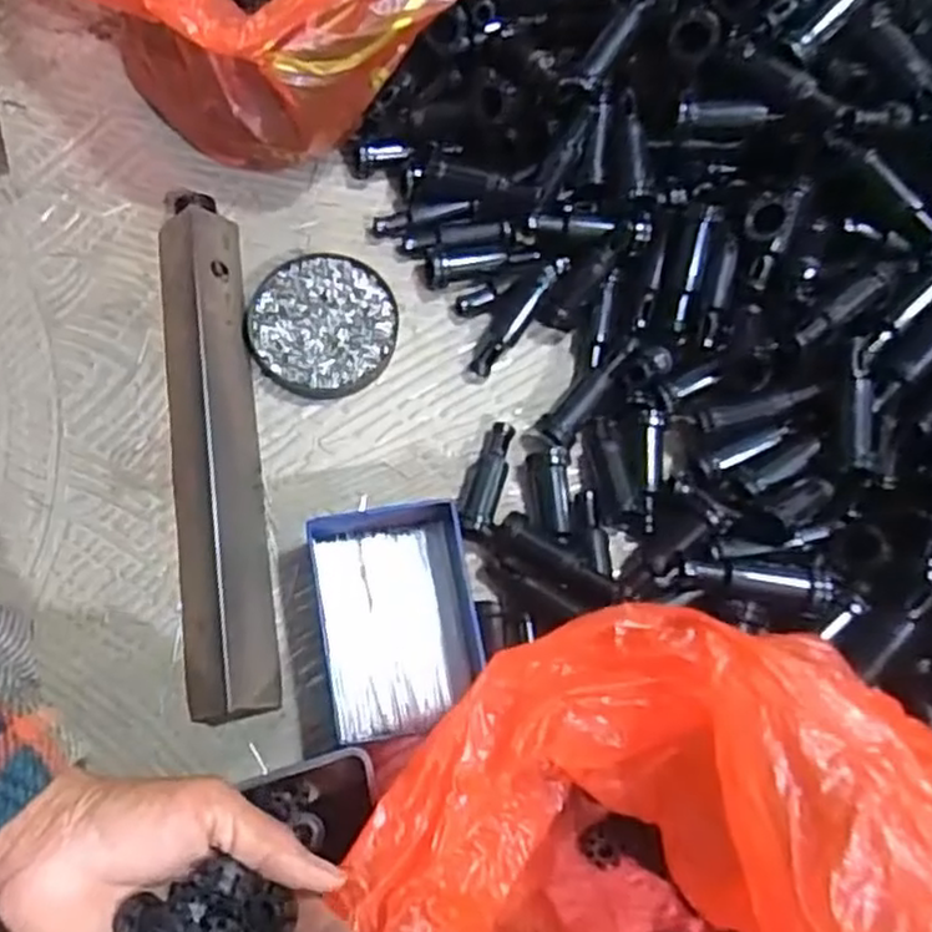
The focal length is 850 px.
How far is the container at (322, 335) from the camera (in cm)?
48.1
